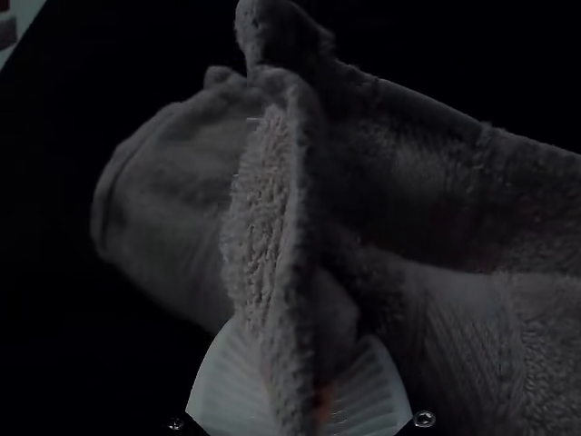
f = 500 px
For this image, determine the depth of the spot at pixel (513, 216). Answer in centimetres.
17 cm
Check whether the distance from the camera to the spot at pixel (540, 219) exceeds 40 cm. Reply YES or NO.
NO
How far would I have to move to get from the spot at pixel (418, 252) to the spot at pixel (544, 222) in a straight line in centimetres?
5 cm
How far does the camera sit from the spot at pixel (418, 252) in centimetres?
18 cm
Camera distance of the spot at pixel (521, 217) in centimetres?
17 cm
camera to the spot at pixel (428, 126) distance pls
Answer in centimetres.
19 cm
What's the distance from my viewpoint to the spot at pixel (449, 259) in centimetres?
18 cm
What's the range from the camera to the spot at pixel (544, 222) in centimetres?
17 cm
